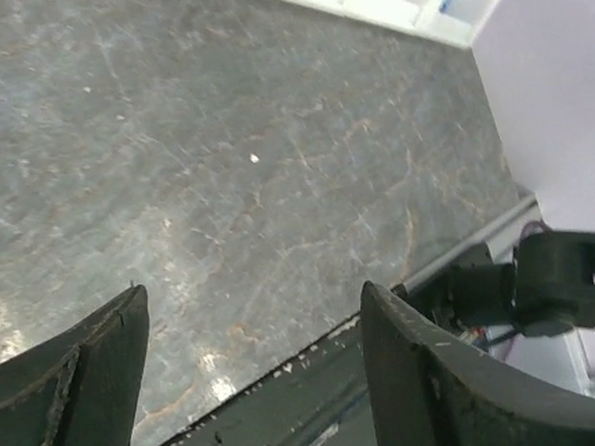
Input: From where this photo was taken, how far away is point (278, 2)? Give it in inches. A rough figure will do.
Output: 19 in
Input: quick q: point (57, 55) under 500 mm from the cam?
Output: yes
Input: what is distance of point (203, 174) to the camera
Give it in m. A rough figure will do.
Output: 0.38 m
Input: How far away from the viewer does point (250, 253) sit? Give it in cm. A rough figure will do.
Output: 40 cm
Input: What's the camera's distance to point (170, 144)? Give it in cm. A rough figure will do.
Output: 36 cm
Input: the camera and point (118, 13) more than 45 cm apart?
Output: no
